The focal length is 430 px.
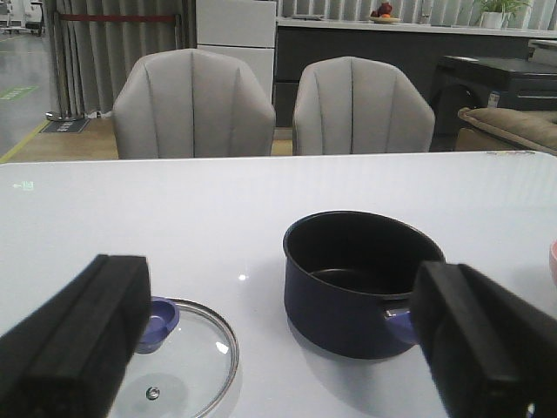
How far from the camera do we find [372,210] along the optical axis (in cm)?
74.9

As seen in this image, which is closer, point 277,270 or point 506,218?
point 277,270

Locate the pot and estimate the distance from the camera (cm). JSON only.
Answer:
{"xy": [361, 283], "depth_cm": 54.0}

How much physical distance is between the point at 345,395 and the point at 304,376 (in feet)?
0.135

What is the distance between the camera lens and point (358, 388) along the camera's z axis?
1.308 feet

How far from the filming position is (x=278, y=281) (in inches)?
21.32

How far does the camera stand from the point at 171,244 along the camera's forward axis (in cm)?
61.2

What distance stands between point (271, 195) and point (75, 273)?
0.356m

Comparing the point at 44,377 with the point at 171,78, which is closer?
the point at 44,377

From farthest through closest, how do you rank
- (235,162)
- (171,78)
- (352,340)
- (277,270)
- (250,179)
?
(171,78)
(235,162)
(250,179)
(277,270)
(352,340)

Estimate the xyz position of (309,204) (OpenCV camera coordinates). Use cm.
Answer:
(5.4, 2.6, 75.7)

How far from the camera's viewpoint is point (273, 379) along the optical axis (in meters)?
0.405

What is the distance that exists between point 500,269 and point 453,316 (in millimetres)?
575

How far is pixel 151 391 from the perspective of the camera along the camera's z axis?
0.362 meters

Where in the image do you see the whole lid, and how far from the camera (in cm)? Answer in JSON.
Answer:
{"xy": [178, 361], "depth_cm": 41.8}

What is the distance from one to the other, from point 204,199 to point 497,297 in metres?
0.687

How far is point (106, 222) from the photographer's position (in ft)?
2.162

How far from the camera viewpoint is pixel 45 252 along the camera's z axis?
1.895 ft

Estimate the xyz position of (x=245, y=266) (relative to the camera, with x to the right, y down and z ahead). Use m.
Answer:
(-0.044, 0.103, 0.569)
